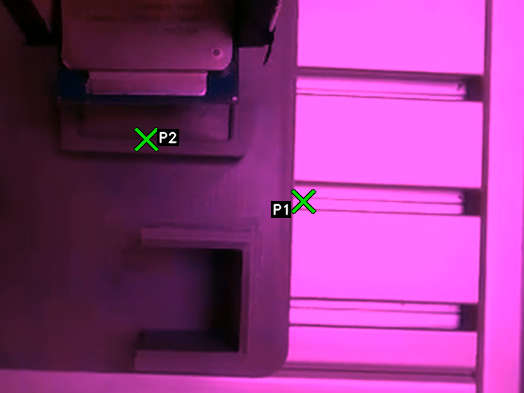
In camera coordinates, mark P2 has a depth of 7.7 inches.
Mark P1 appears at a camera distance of 8.7 inches.
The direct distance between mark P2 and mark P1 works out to 2.3 inches.
